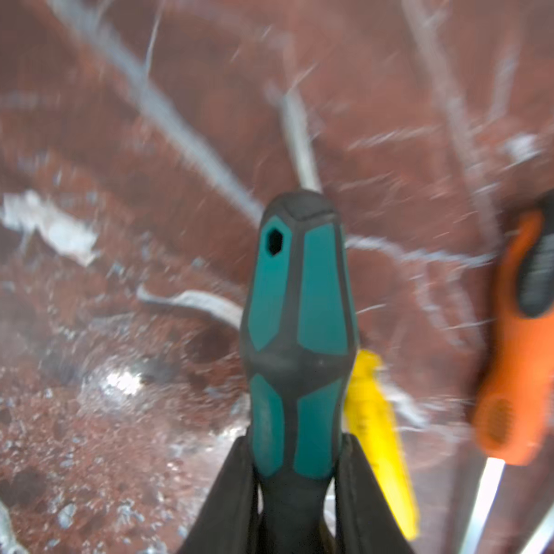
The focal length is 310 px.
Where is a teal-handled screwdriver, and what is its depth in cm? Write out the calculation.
Location: (290, 405)
Endpoints: (247, 377), (352, 367)
Size in the image = sqrt((352 - 247)**2 + (377 - 367)**2) = 105 px
Actual size ~ 2.4 cm
Depth = focal length * actual size / size in the image = 310 * 2.4 / 105 = 7.1 cm
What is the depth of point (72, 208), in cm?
10.7
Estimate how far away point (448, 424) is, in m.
0.14
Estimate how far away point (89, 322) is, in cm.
11.2
